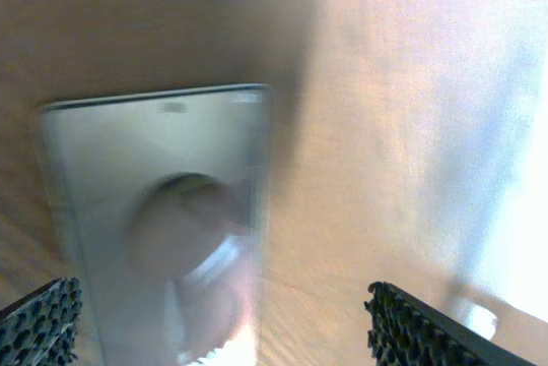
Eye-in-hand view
Gripper needs to go left or right to reach the phone at [153, 157]? Answer in JSON.
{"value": "left"}
In the tool frame, what's the up/down move from the current aim to the phone at [153, 157] in mm? Answer in JSON. Count down as positive.
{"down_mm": -29}
How far ahead of the fingertips, along the gripper's axis, is the phone at [153, 157] in mm? Answer in JSON.
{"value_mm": 40}
